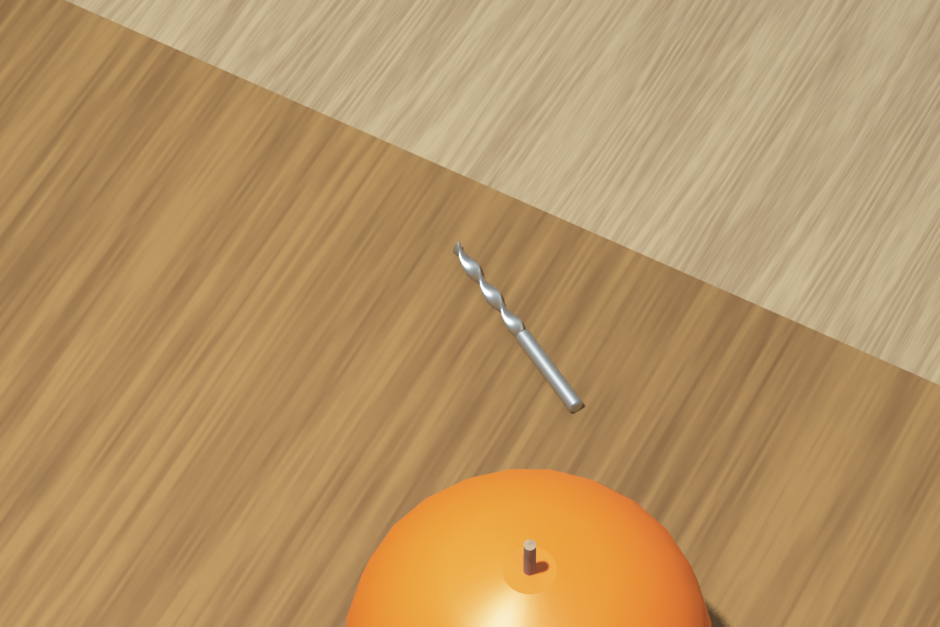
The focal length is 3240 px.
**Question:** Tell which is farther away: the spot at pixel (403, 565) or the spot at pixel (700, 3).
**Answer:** spot at pixel (700, 3)

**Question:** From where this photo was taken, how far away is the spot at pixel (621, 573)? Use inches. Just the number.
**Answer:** 25.5

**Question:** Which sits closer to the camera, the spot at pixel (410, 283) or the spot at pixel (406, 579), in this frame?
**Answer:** spot at pixel (406, 579)

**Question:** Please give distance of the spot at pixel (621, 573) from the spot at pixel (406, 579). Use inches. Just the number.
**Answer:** 1.7

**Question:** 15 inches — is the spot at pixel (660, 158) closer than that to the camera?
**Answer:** no

